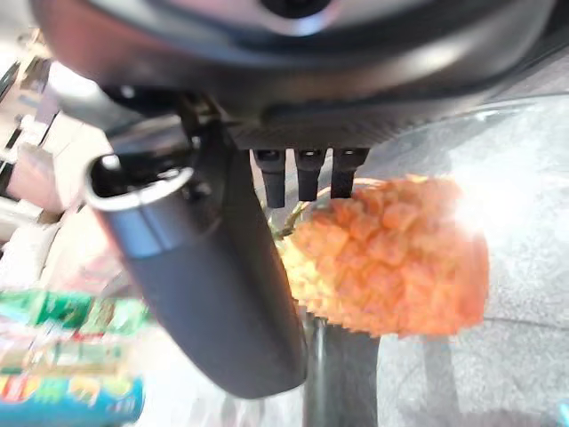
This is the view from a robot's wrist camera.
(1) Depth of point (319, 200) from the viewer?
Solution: 17.9 cm.
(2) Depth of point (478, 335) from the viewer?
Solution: 17.1 cm.
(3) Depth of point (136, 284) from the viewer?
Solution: 5.6 cm.
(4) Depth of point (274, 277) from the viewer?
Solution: 6.9 cm.
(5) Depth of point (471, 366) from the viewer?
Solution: 16.8 cm.
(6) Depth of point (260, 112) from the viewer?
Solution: 5.6 cm.
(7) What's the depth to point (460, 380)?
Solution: 17.0 cm.
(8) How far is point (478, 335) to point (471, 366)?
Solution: 1.9 cm.
